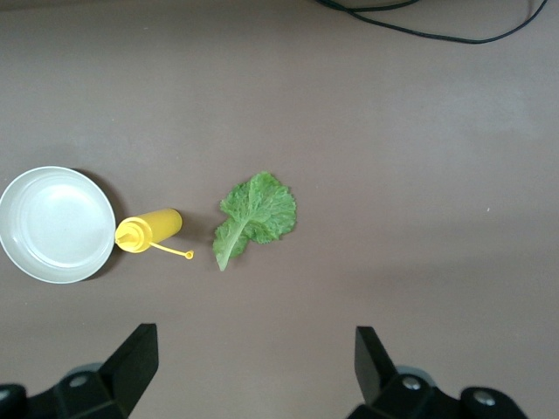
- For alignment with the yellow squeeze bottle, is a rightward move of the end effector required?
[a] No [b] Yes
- a
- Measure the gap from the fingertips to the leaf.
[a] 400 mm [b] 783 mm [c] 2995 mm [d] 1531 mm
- a
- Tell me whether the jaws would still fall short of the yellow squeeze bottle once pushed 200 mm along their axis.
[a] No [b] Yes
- b
